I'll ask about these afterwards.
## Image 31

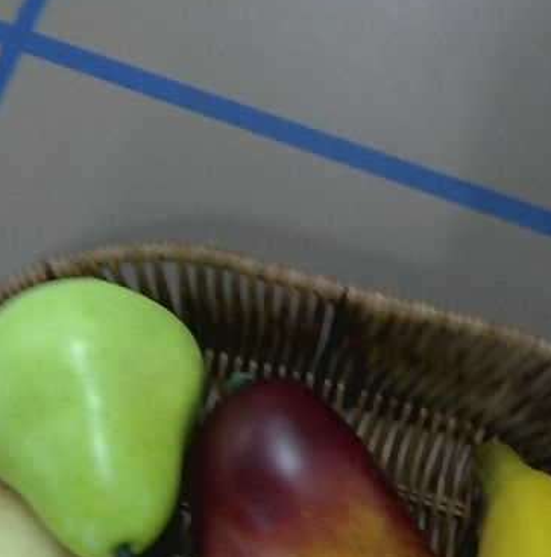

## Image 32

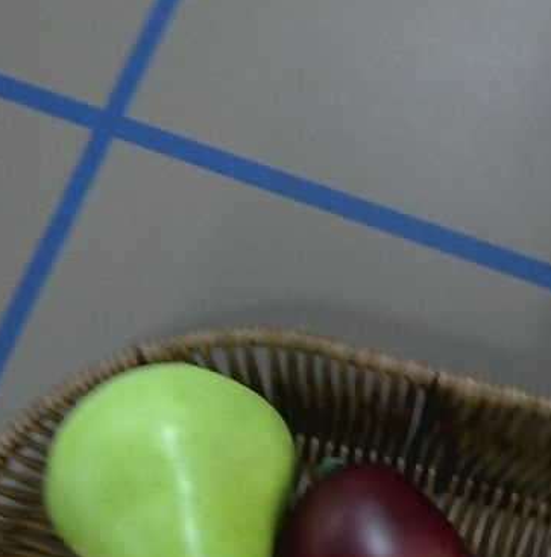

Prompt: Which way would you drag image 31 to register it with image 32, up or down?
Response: down

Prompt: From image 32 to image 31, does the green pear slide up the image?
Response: yes

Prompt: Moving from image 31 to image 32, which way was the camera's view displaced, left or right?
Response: left

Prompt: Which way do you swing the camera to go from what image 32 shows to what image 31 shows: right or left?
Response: right

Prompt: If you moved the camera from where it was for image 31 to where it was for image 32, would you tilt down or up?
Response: up

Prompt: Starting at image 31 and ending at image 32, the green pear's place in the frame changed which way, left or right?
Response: right

